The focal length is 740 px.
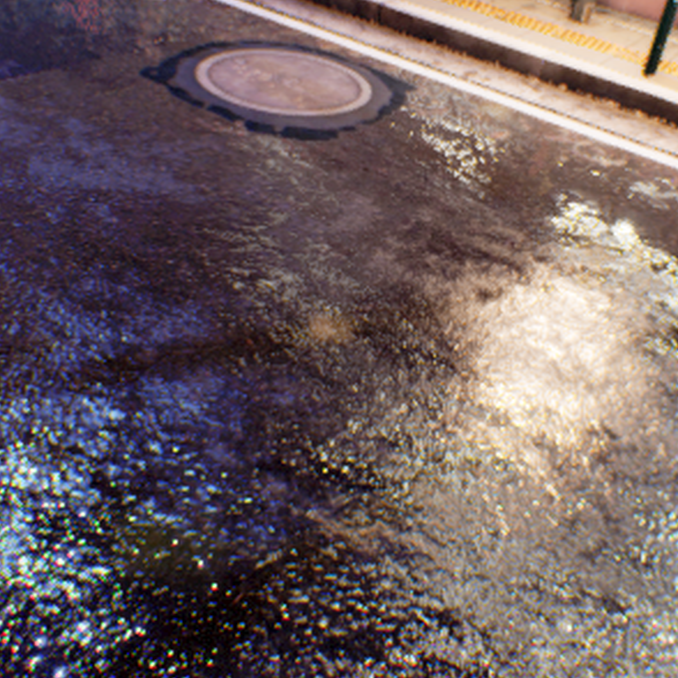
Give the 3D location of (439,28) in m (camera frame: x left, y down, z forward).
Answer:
(-0.75, -2.31, 5.12)

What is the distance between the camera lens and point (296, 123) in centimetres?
389

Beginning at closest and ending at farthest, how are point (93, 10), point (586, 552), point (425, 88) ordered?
point (586, 552) → point (425, 88) → point (93, 10)

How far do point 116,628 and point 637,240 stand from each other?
2.67 metres

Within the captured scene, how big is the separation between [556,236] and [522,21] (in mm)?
2994

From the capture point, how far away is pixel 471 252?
309cm

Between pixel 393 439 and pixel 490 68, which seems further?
pixel 490 68

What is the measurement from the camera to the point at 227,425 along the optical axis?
7.34ft

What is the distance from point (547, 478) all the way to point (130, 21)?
4.14m

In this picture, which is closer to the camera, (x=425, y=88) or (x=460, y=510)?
(x=460, y=510)

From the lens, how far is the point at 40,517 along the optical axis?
77.3 inches

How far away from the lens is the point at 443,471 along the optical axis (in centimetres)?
218

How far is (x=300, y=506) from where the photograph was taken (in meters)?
2.05

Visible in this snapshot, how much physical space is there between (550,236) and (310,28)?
2931 mm

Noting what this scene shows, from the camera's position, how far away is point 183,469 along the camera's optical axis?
2.11 m

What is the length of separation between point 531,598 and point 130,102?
10.2 ft

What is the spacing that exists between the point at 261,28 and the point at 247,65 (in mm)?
798

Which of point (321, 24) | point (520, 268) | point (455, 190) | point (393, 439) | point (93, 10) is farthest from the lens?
point (321, 24)

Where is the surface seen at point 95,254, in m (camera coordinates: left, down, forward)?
(0.87, -0.33, 2.79)

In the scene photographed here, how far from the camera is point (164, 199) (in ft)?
10.3

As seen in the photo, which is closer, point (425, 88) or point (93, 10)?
point (425, 88)

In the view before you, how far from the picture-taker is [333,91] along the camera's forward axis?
14.2ft

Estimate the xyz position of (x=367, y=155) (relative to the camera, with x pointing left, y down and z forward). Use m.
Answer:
(-0.16, -0.95, 3.70)
